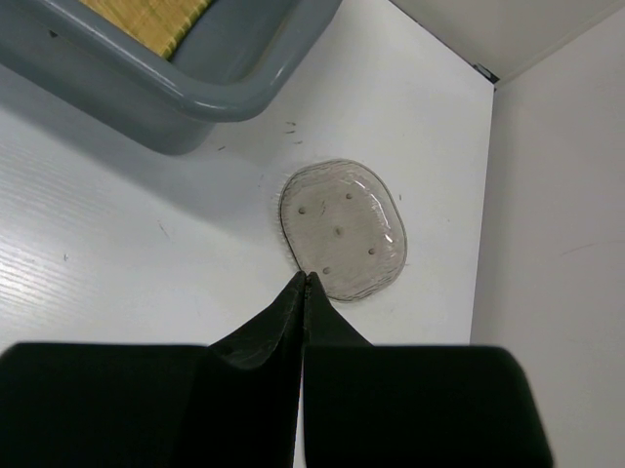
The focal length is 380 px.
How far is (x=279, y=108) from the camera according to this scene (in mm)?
410

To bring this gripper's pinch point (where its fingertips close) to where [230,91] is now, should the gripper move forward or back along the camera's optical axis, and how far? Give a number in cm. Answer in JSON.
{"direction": "forward", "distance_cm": 6.7}

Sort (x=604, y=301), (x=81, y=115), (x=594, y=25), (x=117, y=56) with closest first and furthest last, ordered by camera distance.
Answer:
1. (x=117, y=56)
2. (x=81, y=115)
3. (x=604, y=301)
4. (x=594, y=25)

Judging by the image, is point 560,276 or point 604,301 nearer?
point 604,301

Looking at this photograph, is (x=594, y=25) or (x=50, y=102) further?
(x=594, y=25)

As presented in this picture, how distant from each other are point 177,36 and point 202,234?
0.19 m

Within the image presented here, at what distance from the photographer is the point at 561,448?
1.198 ft

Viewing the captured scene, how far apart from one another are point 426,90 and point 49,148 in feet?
1.51

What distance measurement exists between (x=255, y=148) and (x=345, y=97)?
0.15 metres

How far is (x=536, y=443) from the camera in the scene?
0.03m

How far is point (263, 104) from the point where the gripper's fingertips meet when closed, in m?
0.13

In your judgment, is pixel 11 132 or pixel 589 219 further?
pixel 589 219

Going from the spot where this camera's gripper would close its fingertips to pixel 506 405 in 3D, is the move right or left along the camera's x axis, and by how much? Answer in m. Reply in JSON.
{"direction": "right", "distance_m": 0.021}

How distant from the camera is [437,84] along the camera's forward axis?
560mm

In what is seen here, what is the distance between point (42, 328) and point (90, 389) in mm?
294

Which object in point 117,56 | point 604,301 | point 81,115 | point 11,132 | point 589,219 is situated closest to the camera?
point 117,56

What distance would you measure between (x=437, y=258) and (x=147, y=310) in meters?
0.32

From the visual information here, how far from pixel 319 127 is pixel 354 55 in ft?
0.45

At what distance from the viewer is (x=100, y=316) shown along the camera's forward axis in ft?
0.92

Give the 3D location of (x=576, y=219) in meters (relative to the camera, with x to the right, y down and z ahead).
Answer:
(0.294, -0.013, 0.437)

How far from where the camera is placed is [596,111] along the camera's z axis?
1.567 ft

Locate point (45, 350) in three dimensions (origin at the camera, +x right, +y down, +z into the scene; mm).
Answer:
(-25, 11, 34)

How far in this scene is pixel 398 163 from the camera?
1.555 feet

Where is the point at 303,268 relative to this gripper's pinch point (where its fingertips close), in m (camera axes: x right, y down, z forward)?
(-0.012, 0.017, 0.223)

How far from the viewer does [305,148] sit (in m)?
0.41

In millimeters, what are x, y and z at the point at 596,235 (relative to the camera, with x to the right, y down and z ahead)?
(298, 5, 410)

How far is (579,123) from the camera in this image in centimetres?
49.1
